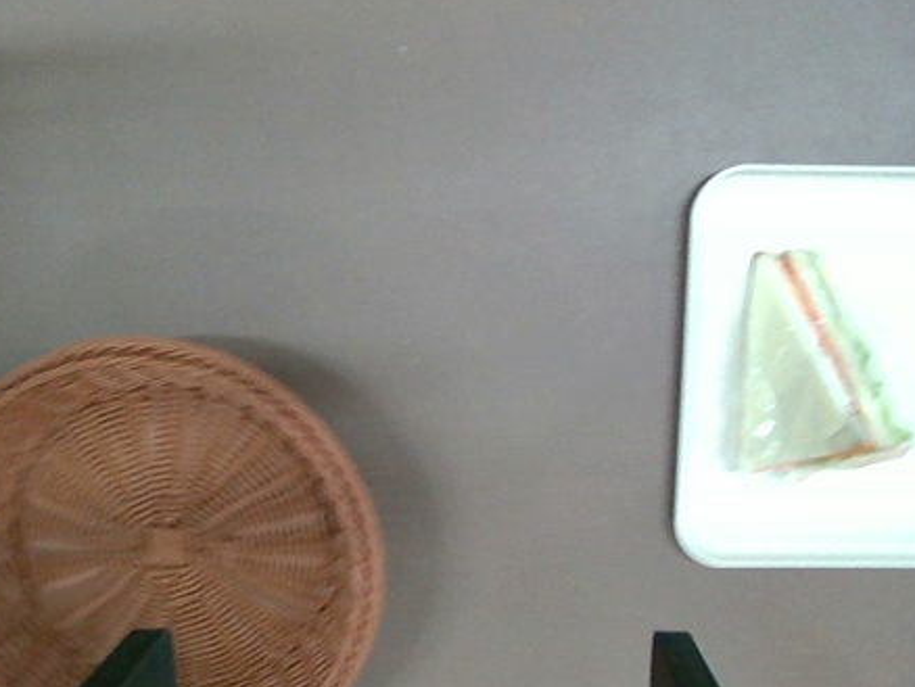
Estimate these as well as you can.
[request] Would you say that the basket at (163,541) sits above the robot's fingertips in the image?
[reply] Yes.
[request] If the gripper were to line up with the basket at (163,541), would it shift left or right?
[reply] It's left for the basket at (163,541).
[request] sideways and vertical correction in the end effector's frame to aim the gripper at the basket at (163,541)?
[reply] Move the gripper 7.8 in left and 4.6 in down.
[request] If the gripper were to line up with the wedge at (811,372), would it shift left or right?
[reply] It's right for the wedge at (811,372).
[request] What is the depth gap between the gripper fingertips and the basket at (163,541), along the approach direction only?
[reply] It's 14.4 in.
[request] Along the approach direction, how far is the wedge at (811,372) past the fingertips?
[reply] 12.0 in.
